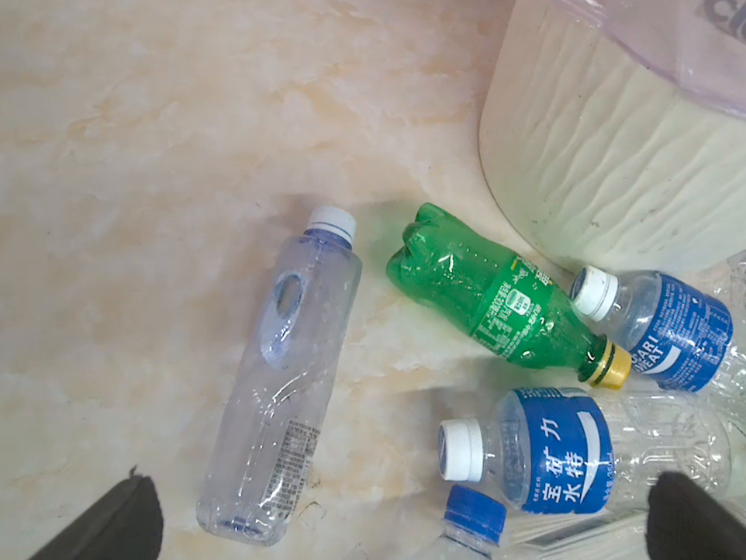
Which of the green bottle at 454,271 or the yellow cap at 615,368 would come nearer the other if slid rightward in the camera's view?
the green bottle
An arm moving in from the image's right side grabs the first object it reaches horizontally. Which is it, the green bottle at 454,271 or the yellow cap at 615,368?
the yellow cap
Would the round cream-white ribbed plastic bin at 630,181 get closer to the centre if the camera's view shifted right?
yes
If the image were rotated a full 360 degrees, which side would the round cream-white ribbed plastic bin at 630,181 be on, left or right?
right
